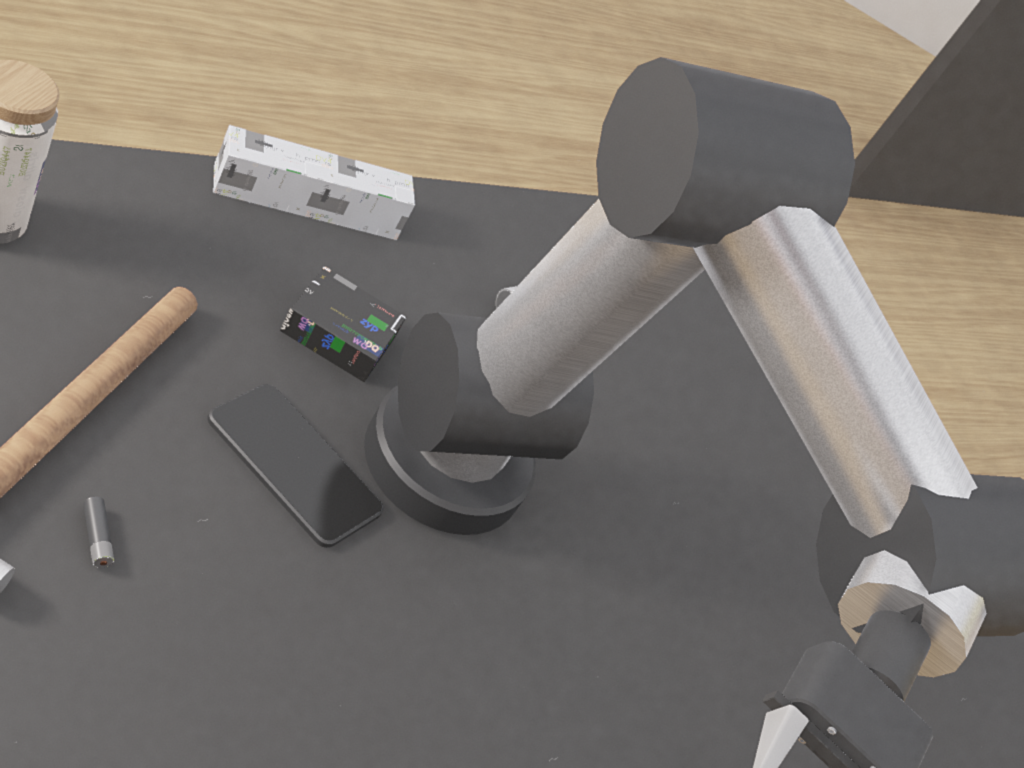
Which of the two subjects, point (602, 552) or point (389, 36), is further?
point (389, 36)

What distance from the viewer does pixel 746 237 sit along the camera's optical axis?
852mm

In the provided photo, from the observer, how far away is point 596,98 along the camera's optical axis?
2925mm

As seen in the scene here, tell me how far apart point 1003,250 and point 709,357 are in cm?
205.8

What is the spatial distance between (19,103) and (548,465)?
514mm

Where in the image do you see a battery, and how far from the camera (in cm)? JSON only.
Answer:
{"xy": [98, 532], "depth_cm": 98.7}

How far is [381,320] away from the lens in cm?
122.1

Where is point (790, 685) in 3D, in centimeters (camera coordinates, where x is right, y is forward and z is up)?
(16.3, 84.3, -17.7)

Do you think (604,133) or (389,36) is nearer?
(604,133)

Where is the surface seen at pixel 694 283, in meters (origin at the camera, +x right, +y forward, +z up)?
(0.191, 1.509, 0.105)

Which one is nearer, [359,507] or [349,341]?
[359,507]

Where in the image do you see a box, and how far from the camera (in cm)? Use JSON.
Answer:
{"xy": [343, 324], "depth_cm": 119.8}

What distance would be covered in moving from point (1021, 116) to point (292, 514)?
2447mm

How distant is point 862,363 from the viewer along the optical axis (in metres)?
0.868

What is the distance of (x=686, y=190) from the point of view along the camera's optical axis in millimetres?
815

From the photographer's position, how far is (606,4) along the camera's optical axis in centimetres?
320.2

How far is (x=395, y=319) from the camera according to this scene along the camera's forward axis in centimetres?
123.0

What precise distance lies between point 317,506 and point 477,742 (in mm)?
214

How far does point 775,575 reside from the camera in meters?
1.273
